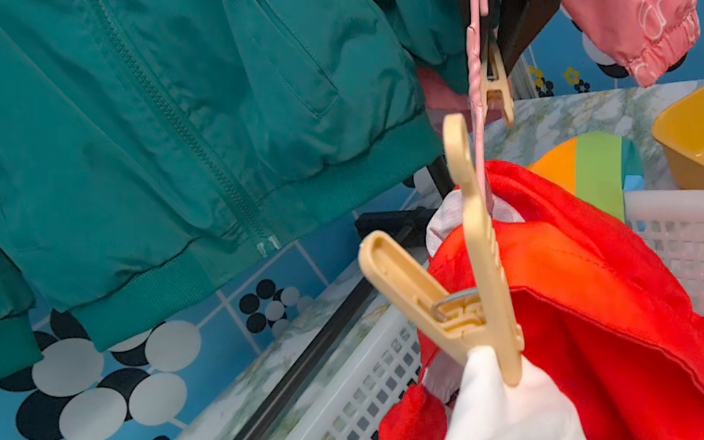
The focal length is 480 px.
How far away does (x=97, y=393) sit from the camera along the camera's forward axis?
607 mm

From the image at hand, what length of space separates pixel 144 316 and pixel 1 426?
0.826 feet

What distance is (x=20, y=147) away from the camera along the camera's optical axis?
37.8 centimetres

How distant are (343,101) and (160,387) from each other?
437mm

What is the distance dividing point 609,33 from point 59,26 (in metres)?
0.377

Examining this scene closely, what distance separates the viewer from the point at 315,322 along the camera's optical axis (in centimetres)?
64.3

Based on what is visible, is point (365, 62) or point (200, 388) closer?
point (365, 62)

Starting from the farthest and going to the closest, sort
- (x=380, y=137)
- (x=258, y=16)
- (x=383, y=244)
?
(x=380, y=137) > (x=258, y=16) > (x=383, y=244)

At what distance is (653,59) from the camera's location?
13.31 inches

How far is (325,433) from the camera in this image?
1.082 ft

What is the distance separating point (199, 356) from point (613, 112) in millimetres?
633

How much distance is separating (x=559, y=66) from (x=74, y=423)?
82.0 centimetres

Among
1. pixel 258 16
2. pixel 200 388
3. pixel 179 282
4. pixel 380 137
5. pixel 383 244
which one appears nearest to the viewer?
pixel 383 244

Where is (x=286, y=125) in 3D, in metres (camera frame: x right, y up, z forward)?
(-0.041, 0.063, 0.370)

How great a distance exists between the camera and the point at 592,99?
0.707 m

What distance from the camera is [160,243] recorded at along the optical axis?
0.410 meters

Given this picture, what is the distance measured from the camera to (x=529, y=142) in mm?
703

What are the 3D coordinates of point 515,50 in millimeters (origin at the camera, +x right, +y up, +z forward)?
(108, 105, 302)

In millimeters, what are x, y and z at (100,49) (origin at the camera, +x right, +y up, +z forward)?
(-156, 105, 374)

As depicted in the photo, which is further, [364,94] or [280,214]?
[280,214]

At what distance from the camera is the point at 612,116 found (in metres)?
0.628

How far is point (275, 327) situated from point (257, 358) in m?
0.043

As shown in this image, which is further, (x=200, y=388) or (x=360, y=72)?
(x=200, y=388)
